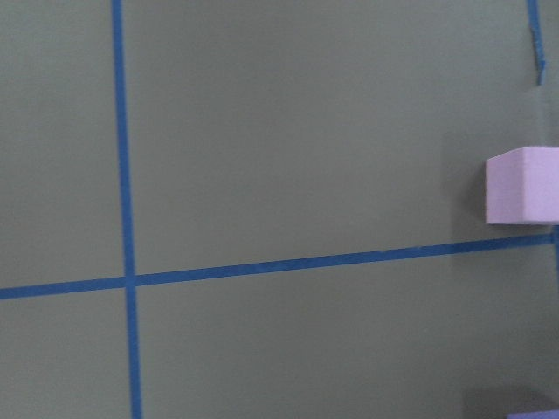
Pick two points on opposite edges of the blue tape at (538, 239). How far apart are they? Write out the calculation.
True size ≈ 38.7 cm
Edges: (137, 280), (552, 238)
Size in the image = √((552 - 137)² + (280 - 238)²) = 417 px
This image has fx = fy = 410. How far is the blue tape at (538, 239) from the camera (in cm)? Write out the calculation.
Depth = focal length · true size / size in the image = 410 · 38.7 / 417 = 38.1 cm
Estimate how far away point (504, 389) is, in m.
0.370
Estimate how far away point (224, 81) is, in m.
0.383
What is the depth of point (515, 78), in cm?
38.6
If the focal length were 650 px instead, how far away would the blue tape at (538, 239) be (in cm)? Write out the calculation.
Depth = focal length · true size / size in the image = 650 · 38.7 / 417 = 60.3 cm
